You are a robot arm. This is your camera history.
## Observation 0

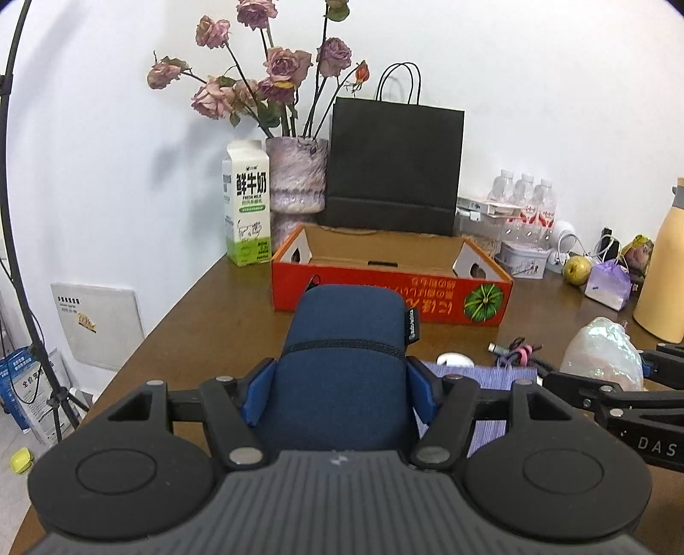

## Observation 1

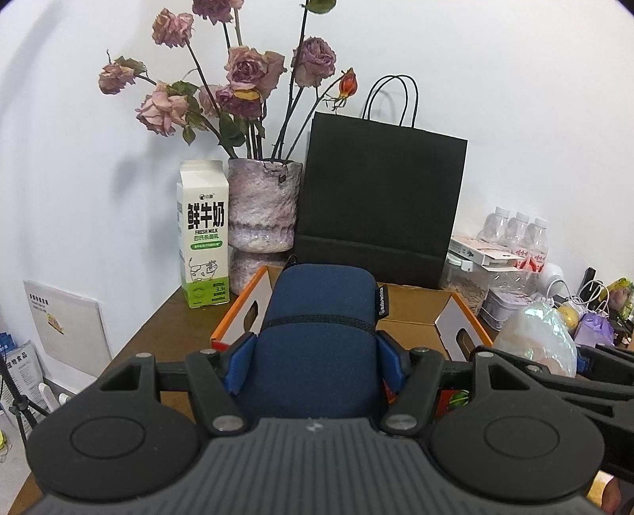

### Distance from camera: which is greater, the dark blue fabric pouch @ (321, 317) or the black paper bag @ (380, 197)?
The black paper bag

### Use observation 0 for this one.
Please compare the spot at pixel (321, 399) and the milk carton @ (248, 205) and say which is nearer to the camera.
The spot at pixel (321, 399)

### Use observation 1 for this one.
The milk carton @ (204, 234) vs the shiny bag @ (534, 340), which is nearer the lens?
The shiny bag

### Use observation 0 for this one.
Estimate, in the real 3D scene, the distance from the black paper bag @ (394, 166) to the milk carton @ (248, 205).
10.9 in

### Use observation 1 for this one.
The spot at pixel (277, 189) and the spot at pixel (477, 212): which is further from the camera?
The spot at pixel (477, 212)

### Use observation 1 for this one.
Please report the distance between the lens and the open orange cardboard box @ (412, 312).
18.8 in

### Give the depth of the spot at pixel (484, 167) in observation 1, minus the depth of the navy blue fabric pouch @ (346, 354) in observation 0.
15.1 in

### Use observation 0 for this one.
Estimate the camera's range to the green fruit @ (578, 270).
22.3 in

